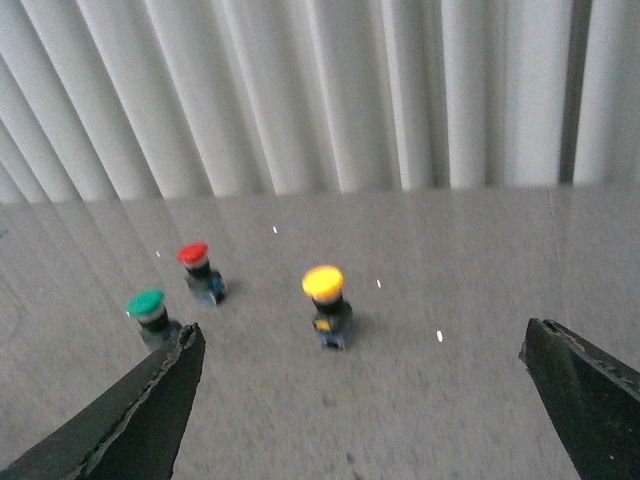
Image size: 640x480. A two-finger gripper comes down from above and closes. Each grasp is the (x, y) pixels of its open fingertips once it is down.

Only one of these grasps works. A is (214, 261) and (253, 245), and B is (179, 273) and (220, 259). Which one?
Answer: B

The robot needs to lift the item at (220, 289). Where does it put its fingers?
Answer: [[171, 280], [229, 262]]

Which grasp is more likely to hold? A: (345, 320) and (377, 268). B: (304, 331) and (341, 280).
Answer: B

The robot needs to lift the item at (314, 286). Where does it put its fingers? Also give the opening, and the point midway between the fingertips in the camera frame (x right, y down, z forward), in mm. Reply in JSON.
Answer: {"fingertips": [[299, 314], [360, 298]], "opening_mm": 58, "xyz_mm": [9, 58, 375]}

